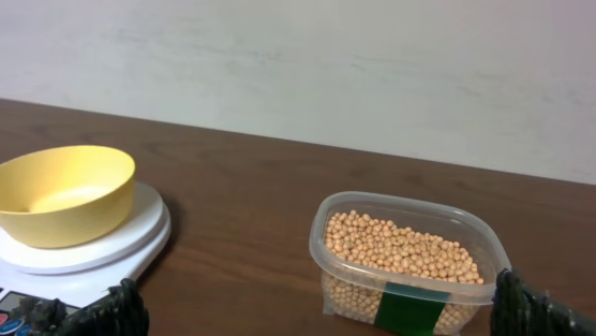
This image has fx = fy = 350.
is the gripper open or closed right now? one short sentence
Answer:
The gripper is open, with its two tips far apart.
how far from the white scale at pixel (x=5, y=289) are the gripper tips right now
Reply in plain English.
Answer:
Around 304 millimetres, I'd say.
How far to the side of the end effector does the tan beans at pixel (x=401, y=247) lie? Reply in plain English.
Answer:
It comes to 77 millimetres to the right.
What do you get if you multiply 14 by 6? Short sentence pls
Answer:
14 times 6 is 84.
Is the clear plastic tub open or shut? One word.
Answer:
Open
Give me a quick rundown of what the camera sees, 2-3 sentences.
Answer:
A dark brown wooden surface sits in front of a plain pale wall. On the left is a yellow bowl on a white round platform, and on the right is a clear plastic tub of small tan balls with a dark green label. Dark gripper tips show at the lower left and right edges.
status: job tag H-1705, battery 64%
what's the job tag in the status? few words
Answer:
It's H-1705.
